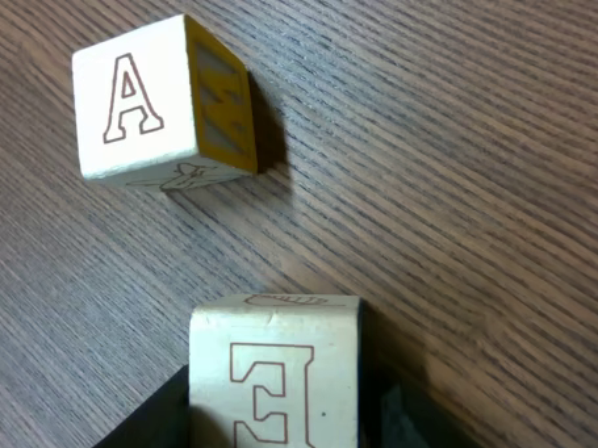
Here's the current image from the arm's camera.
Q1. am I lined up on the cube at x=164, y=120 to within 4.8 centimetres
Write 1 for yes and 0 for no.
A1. 0

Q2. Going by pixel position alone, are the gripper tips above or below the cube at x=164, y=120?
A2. below

